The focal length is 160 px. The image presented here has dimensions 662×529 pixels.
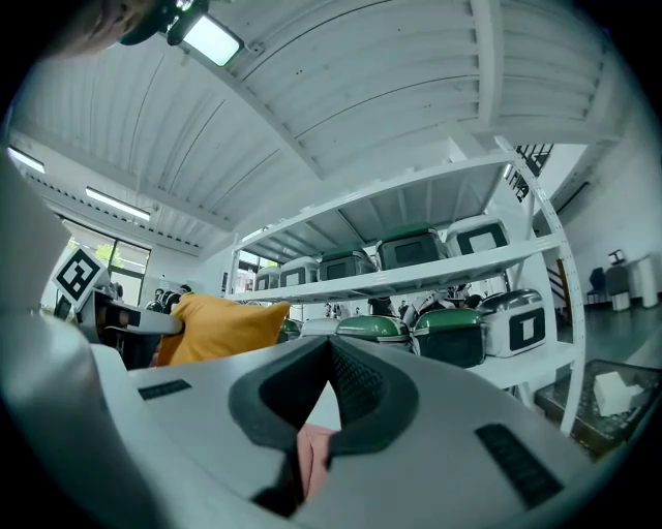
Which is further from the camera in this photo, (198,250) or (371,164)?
(198,250)

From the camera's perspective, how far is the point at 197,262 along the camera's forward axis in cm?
336.3

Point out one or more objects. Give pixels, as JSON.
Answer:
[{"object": "pillow", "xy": [217, 329]}]

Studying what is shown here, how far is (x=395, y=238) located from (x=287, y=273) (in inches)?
29.36

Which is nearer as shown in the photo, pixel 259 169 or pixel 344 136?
pixel 344 136

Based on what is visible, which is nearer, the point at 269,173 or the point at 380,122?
the point at 380,122

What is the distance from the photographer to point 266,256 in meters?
1.466

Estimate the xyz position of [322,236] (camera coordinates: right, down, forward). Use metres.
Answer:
(-0.066, -0.195, 1.108)

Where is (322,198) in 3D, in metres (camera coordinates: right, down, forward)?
(-0.105, -0.735, 1.703)

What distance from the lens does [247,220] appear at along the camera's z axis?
2413 mm

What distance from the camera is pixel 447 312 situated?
1.733 ft

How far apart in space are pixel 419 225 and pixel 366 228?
17.73 inches

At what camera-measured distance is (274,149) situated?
1370 mm

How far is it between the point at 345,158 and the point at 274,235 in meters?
1.195

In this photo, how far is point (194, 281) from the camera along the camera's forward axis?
3204 mm

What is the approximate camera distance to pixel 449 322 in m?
0.495

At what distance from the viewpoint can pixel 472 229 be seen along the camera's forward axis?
570 mm

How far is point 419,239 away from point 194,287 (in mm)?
4634
